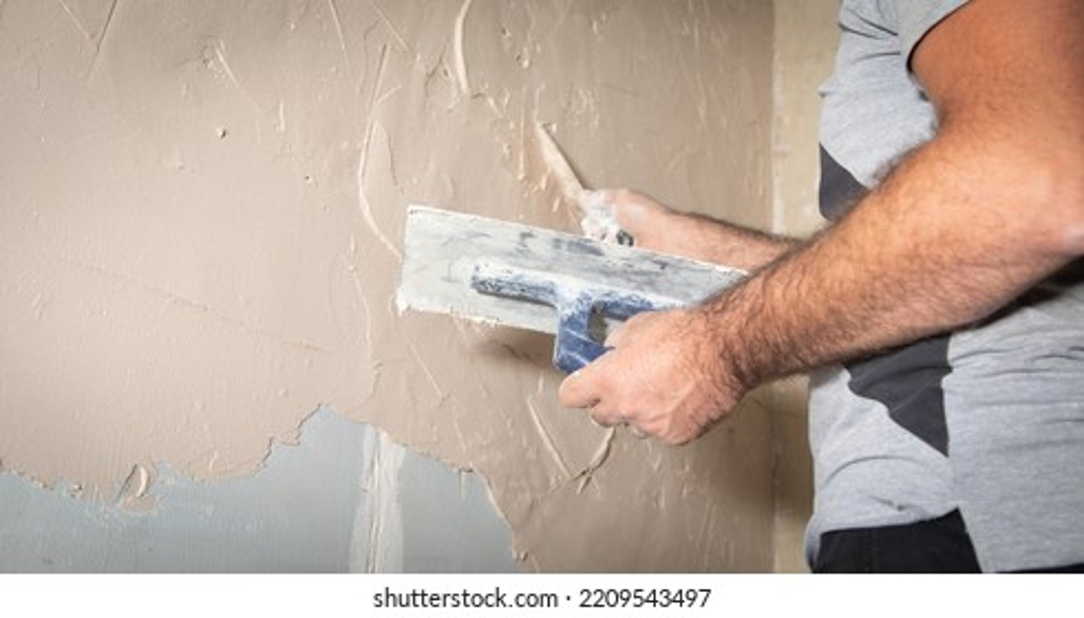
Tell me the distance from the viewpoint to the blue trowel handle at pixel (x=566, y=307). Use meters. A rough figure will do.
0.83
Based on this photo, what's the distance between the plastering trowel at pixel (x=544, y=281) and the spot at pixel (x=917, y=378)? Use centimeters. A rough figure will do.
27
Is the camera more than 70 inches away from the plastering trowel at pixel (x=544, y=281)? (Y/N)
N
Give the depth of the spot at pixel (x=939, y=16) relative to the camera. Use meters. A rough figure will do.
0.68
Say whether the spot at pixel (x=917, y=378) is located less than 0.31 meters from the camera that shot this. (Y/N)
N
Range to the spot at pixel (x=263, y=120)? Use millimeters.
872
